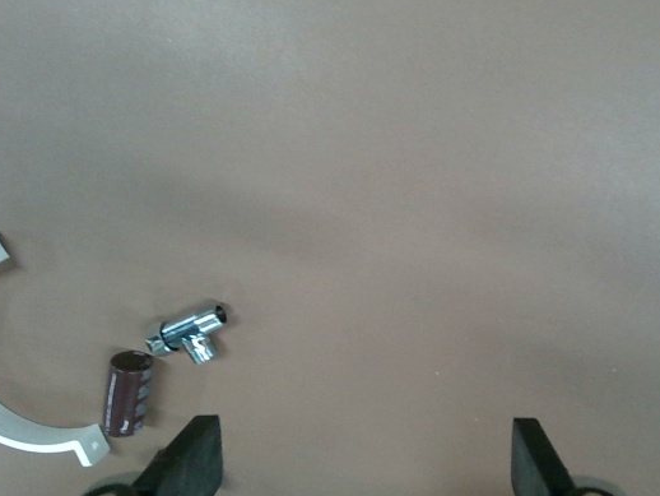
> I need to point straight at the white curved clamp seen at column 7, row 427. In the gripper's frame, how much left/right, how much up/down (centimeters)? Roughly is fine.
Left: 31cm / down: 10cm
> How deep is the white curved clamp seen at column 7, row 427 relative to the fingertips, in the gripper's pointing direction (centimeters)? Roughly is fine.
About 23cm
